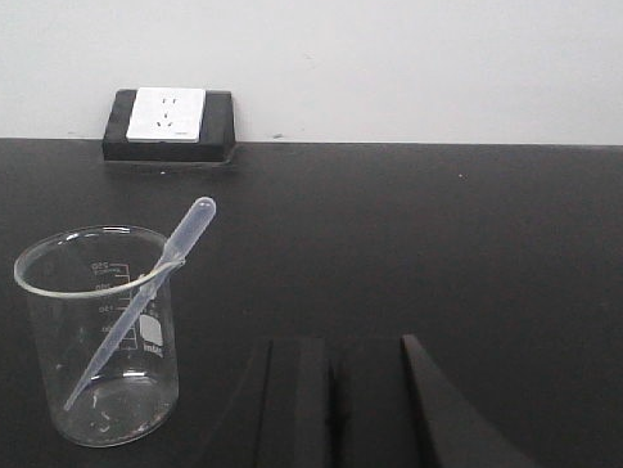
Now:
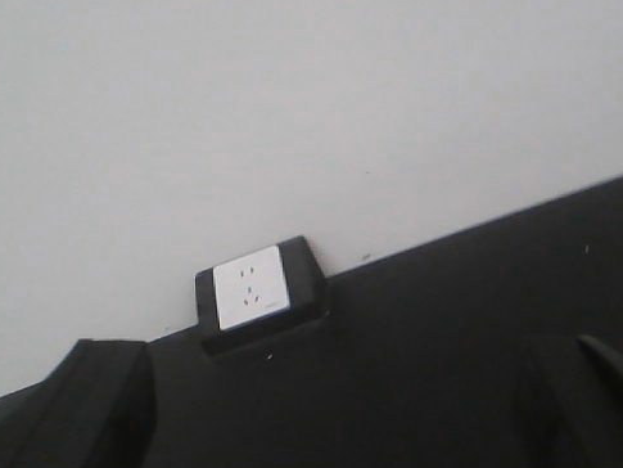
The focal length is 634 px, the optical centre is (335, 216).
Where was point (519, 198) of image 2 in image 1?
[422, 134]
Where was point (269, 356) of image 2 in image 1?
[161, 172]
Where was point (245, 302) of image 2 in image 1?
[158, 124]
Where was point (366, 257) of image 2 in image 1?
[278, 137]
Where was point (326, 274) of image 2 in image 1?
[237, 138]
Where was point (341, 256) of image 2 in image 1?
[255, 128]
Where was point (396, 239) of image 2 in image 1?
[308, 130]
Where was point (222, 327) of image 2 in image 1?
[128, 136]
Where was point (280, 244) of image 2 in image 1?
[208, 91]
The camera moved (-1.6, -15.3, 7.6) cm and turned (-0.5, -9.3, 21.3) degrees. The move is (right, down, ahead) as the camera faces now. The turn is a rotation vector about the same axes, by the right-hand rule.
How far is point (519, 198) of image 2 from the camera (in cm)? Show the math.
In image 1: (422, 134)
Lens distortion: small
Without the rotation = (422, 134) rotated by (0.5, 9.3, -21.3) degrees = (489, 80)
Parallax in y = 80 - 198 = -118 px
Pixels from centre = 80 - 216 = -136 px
Depth = (focal length × move down - pixels from centre × move ahead) / parallax = (634 × (-15.3) - (-136) × 7.6) / (-118) = (-9700.2 - (-1033.6)) / (-118) = -8666.6 / (-118) = 73.4 cm
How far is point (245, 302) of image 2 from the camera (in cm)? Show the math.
In image 1: (158, 124)
Lens distortion: small
Without the rotation = (158, 124) rotated by (0.5, 9.3, -21.3) degrees = (241, 171)
Parallax in y = 171 - 302 = -131 px
Pixels from centre = 171 - 216 = -45 px
Depth = (focal length × move down - pixels from centre × move ahead) / parallax = (634 × (-15.3) - (-45) × 7.6) / (-131) = (-9700.2 - (-342)) / (-131) = -9358.2 / (-131) = 71.4 cm
